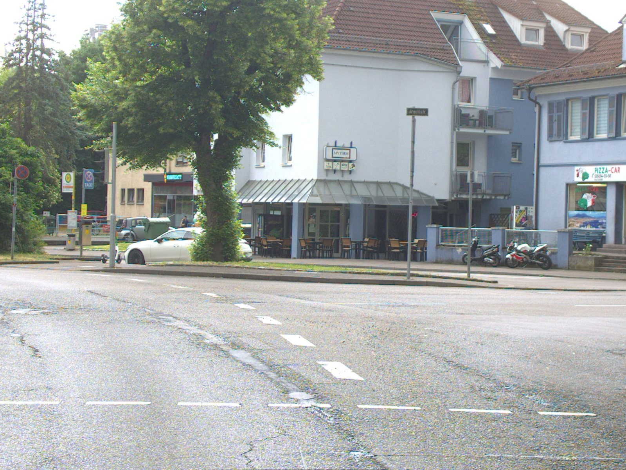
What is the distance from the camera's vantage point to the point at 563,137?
54057mm

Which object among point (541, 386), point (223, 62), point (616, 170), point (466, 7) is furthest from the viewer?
point (466, 7)

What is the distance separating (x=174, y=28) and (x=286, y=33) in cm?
350

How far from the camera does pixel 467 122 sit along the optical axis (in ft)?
191

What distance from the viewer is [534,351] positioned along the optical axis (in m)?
16.1

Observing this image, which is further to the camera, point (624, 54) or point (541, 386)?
point (624, 54)

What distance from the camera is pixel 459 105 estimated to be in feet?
191

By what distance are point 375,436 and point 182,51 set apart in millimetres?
31807

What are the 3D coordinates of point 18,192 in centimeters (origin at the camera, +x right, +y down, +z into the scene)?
(-968, -138, 4391)

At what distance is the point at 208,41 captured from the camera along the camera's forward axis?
36193mm

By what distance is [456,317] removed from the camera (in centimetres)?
2149

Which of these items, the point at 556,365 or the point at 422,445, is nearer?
the point at 422,445

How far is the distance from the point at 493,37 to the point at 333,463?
54614mm

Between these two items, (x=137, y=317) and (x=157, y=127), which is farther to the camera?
(x=157, y=127)

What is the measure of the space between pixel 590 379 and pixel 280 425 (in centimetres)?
477

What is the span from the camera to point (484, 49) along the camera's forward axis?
6170 centimetres

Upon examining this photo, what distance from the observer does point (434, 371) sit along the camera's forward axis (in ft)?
44.2

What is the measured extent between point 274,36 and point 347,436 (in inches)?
1062

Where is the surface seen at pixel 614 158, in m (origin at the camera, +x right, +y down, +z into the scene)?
(11.51, -2.89, 51.33)

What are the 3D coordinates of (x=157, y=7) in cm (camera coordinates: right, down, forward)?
(-426, -617, 3655)

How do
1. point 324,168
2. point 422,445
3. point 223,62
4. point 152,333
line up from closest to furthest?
point 422,445 → point 152,333 → point 223,62 → point 324,168

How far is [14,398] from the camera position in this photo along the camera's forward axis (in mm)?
10789

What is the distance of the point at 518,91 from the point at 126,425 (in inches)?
2095
